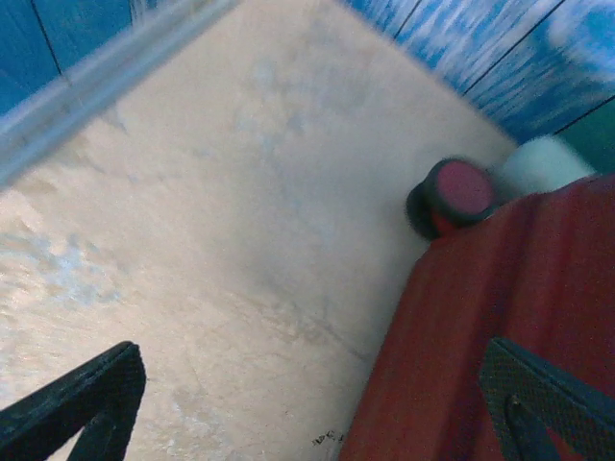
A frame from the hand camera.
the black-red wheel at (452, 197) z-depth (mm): 272
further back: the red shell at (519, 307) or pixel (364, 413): pixel (364, 413)
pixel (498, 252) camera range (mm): 187
